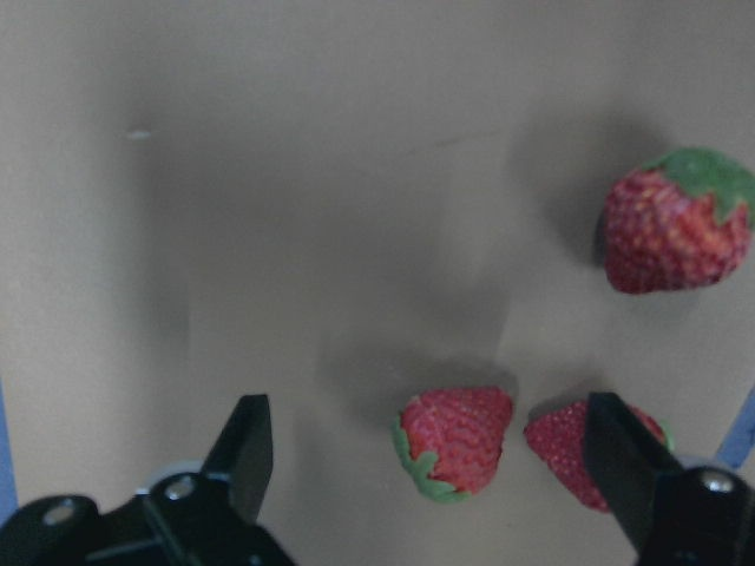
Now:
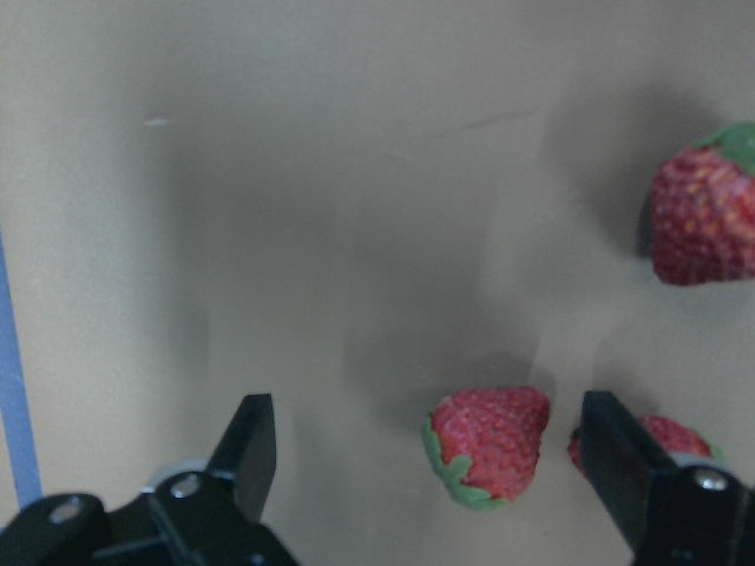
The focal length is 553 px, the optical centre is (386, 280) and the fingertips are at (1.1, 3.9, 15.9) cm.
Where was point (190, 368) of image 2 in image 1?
[167, 369]
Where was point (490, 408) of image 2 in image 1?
[456, 407]
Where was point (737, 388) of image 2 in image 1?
[685, 387]
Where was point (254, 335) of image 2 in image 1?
[230, 337]
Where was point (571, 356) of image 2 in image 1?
[532, 358]
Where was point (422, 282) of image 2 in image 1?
[393, 288]
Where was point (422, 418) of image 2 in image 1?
[392, 417]
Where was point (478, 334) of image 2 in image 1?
[445, 337]
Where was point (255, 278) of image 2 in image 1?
[232, 284]
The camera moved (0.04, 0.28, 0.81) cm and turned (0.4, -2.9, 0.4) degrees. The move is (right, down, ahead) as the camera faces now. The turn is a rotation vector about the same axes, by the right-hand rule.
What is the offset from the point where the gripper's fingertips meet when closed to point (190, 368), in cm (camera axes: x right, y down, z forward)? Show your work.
Same point in image 1: (167, 369)
Lens distortion: small
Corrected for the turn = (167, 369) rotated by (-0.4, 2.9, -0.4) degrees = (199, 373)
Parallax in x = 199 - 190 = 9 px, too small to triangulate
Estimated depth ≈ 16.5 cm
Right of the camera = (x - centre x) · depth / focal length = (190 - 386) · 16.5 / 553 = -5.8 cm
Down from the camera = (y - centre y) · depth / focal length = (368 - 280) · 16.5 / 553 = 2.6 cm
From the fingertips = (right, down, depth) - fingertips = (-5.8, 2.6, 16.5) - (1.1, 3.9, 15.9) = (-6.9, -1.3, 0.6) cm
Between the fingers? no
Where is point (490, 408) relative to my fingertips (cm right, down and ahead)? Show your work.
Same point in image 1: (456, 407)
Lens distortion: small
Corrected for the turn = (456, 407) rotated by (-0.4, 2.9, -0.4) degrees = (486, 411)
Parallax in x = 486 - 490 = -4 px, too small to triangulate
Estimated depth ≈ 14.2 cm
Right of the camera = (x - centre x) · depth / focal length = (490 - 386) · 14.2 / 553 = 2.7 cm
Down from the camera = (y - centre y) · depth / focal length = (408 - 280) · 14.2 / 553 = 3.3 cm
From the fingertips = (right, down, depth) - fingertips = (2.7, 3.3, 14.2) - (1.1, 3.9, 15.9) = (1.6, -0.6, -1.7) cm
Between the fingers? yes
